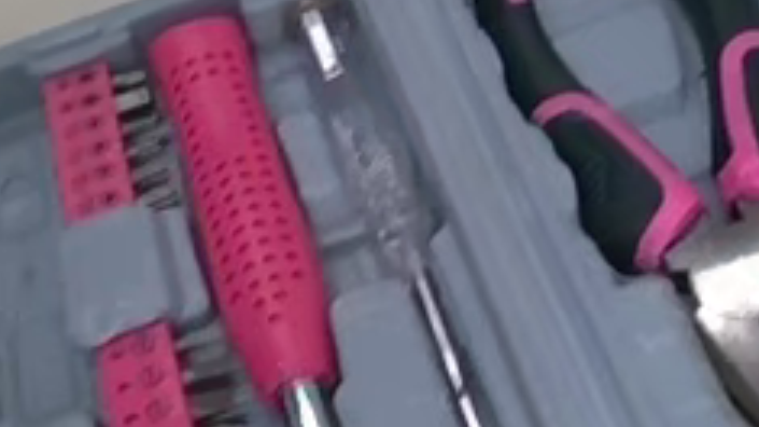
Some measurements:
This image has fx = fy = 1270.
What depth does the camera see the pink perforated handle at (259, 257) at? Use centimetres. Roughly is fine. Estimated at 25cm.
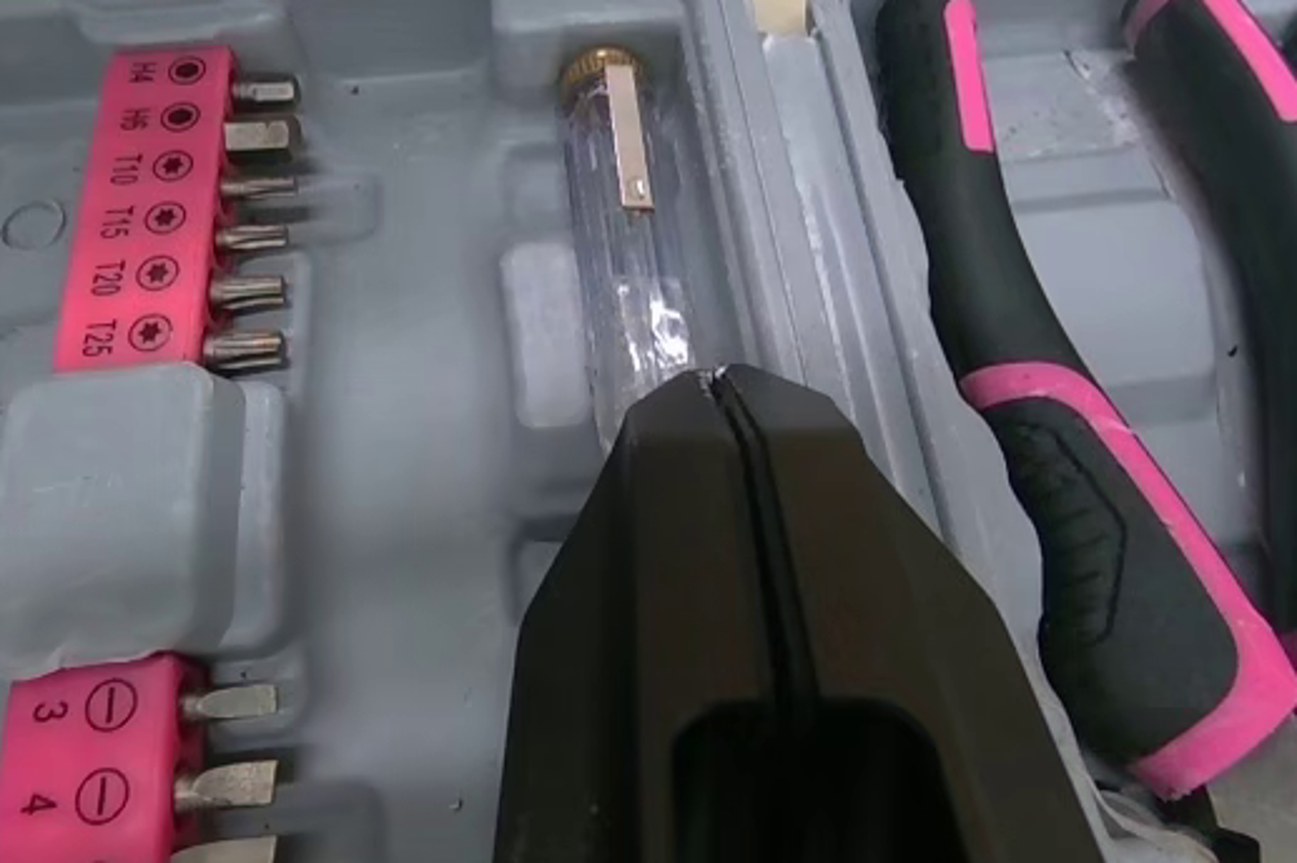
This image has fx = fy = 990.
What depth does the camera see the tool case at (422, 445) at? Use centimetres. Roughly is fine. Estimated at 11cm.
